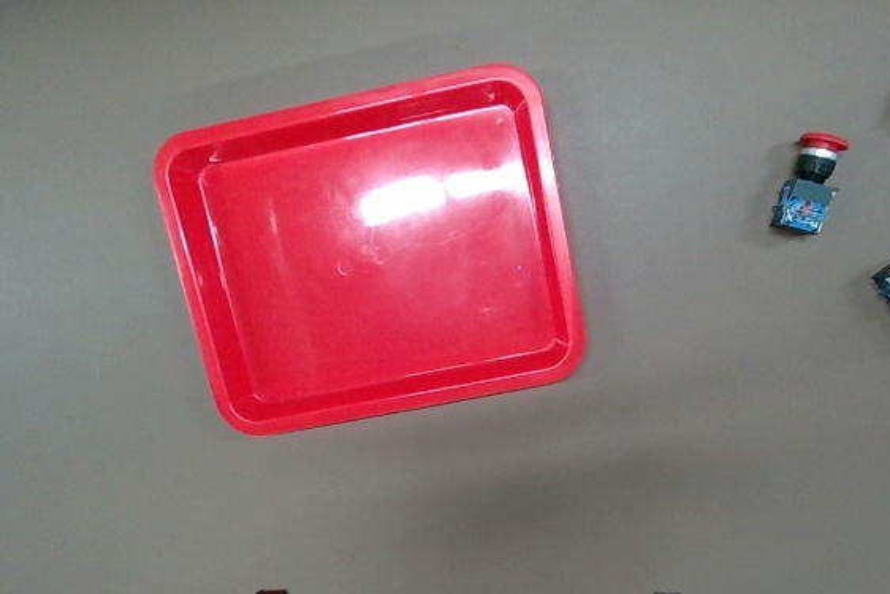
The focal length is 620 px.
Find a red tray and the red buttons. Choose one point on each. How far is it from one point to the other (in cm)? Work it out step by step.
Red tray: pixel (372, 249), depth ≈ 54.2 cm
Red buttons: pixel (808, 184), depth ≈ 49.6 cm
Gap in the image plane ≈ 36.6 cm
Depth gap = 54.2 − 49.6 = 4.6 cm
Distance = √(gap in the image plane² + depth gap²) = √(36.6² + 4.6²) = 36.9 cm
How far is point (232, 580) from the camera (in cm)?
60.2
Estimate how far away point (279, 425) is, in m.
0.553
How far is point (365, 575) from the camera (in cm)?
59.6
